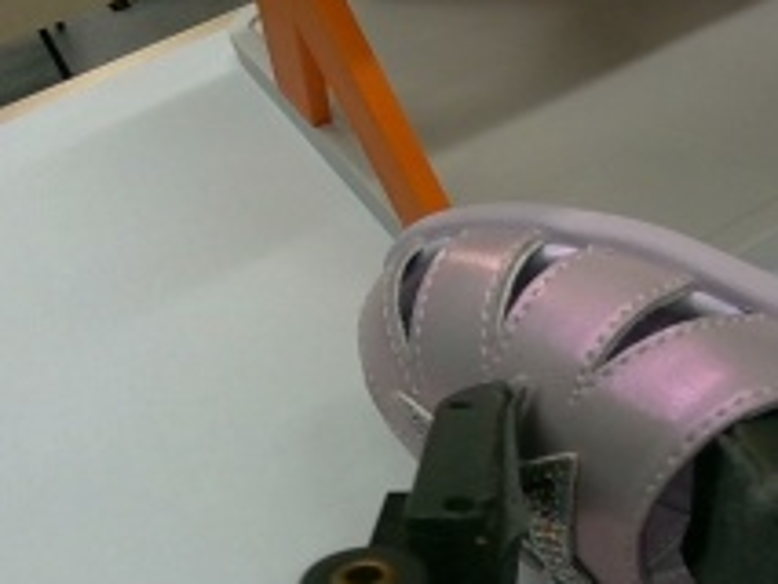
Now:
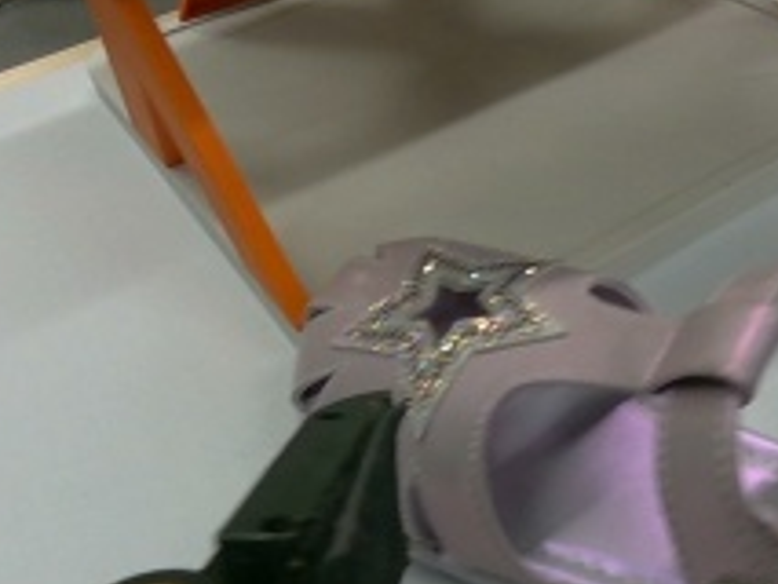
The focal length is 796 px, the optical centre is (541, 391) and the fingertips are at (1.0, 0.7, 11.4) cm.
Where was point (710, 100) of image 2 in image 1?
out of view
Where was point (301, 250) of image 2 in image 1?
[460, 204]
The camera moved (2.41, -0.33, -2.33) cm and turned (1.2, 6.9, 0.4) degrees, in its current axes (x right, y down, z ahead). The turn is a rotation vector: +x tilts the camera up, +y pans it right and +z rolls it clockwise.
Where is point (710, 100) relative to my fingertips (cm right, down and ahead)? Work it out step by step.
Match in image 1: out of view, so can't triangulate
Estimated depth ≈ 29.6 cm
Right of the camera = (x − centre x) × depth / focal length = (710 − 541) × 29.6 / 796 = 6.3 cm
Down from the camera = (y − centre y) × depth / focal length = (100 − 391) × 29.6 / 796 = -10.8 cm
Offset = (right, down, depth) − fingertips = (6.3, -10.8, 29.6) − (1.0, 0.7, 11.4) = (5.3, -11.5, 18.2) cm
Between the fingers? no
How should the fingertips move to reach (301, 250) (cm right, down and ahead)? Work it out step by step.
Match in image 1: (460, 204)
Lens distortion: small
With the camera's turn undone = (460, 204) rotated by (-1.2, -6.9, -0.4) degrees = (361, 219)
Shift in x = 361 − 301 = 60 px
Pixels from centre = 361 − 541 = -180 px
Depth = (focal length × move right − pixels from centre × move ahead) / shift = (796 × 2.41 − (-180) × (-2.33)) / 60 = (1918.36 − 419.4) / 60 = 1498.96 / 60 = 25.0 cm
Right of the camera = (x − centre x) × depth / focal length = (301 − 541) × 25.0 / 796 = -7.5 cm
Down from the camera = (y − centre y) × depth / focal length = (250 − 391) × 25.0 / 796 = -4.4 cm
Offset = (right, down, depth) − fingertips = (-7.5, -4.4, 25.0) − (1.0, 0.7, 11.4) = (-8.5, -5.1, 13.6) cm
Between the fingers? no
